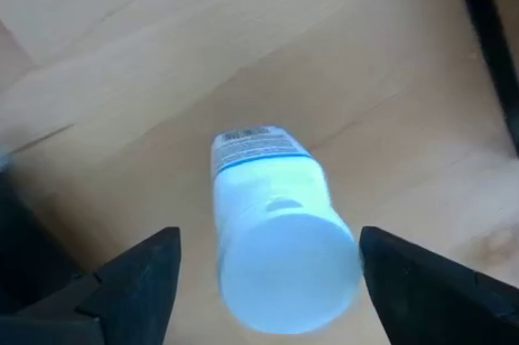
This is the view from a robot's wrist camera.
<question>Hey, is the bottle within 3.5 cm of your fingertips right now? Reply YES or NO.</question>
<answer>YES</answer>
